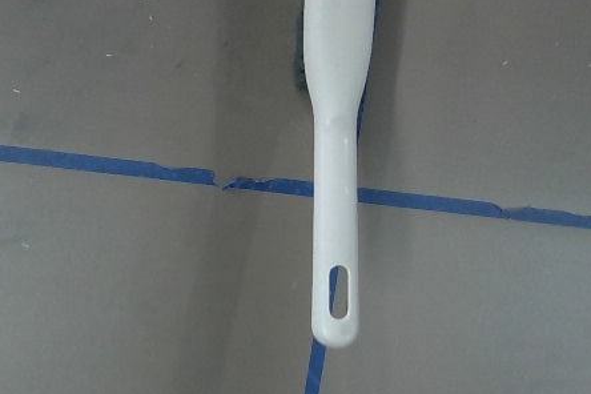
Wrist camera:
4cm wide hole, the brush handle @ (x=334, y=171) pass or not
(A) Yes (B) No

(A) Yes

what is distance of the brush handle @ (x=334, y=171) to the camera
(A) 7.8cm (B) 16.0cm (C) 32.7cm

(C) 32.7cm

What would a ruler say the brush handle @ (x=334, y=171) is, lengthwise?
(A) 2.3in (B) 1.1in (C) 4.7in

(C) 4.7in

